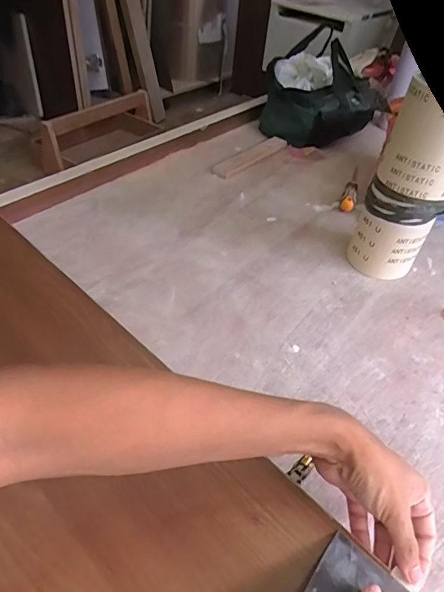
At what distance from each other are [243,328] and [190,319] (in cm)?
8.1

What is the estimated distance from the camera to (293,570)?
353mm

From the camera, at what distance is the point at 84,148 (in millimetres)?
1547

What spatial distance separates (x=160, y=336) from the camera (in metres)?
0.60

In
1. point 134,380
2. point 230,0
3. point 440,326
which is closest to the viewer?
point 134,380

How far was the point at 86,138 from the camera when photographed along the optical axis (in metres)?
1.48

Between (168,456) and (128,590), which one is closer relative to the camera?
(168,456)

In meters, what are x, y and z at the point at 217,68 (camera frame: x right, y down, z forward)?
(-0.021, -1.051, 1.946)

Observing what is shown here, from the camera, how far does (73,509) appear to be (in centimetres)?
37.9

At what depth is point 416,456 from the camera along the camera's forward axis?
1.650 feet

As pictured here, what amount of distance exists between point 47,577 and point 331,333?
0.46m

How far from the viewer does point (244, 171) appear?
937 millimetres

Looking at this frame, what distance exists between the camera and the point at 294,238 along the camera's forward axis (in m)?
0.80

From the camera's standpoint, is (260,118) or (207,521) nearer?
(207,521)

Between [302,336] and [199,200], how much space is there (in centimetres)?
37.8

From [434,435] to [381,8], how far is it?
142.7 cm

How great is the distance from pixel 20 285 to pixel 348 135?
2.964ft

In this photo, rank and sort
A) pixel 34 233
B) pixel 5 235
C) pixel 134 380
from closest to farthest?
pixel 134 380 → pixel 5 235 → pixel 34 233

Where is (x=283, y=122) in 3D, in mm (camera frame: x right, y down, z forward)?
(148, -420, 1019)

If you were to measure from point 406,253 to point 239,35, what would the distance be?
5.688ft

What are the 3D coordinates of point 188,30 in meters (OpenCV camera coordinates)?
(-0.146, -1.151, 1.823)

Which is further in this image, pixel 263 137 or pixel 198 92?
pixel 198 92

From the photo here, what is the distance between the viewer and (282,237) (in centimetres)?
79.3
